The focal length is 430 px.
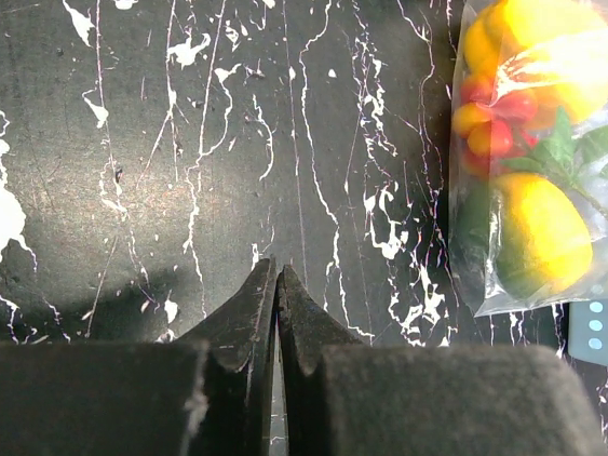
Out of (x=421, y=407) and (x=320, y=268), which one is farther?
(x=320, y=268)

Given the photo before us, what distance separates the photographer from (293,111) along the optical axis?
8.28 inches

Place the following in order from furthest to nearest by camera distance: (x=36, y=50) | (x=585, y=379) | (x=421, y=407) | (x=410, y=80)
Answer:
(x=585, y=379) → (x=410, y=80) → (x=36, y=50) → (x=421, y=407)

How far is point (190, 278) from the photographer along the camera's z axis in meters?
0.177

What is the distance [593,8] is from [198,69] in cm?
23.8

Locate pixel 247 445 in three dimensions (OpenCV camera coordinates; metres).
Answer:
(-0.009, 0.033, 0.064)

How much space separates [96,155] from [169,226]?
3.9cm

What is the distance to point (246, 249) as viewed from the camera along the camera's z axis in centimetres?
19.4

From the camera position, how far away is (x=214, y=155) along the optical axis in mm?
185

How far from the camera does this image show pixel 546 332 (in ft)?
1.173

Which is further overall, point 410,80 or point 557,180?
point 410,80

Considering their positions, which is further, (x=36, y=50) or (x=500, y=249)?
(x=500, y=249)

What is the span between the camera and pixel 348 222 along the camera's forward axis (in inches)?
9.08

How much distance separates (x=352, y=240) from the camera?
0.233 metres

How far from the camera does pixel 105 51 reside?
0.518ft

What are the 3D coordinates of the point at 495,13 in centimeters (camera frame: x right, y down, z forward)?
(11.8, -13.2, 26.2)

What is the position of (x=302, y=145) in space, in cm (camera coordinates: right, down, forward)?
(-0.1, -4.2, 21.4)

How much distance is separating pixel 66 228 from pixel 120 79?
62mm

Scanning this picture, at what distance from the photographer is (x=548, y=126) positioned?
236 millimetres

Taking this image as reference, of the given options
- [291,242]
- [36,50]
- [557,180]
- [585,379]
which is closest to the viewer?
[36,50]

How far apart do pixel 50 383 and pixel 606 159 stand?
0.893 ft

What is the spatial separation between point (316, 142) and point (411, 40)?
0.106 meters

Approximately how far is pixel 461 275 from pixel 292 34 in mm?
174
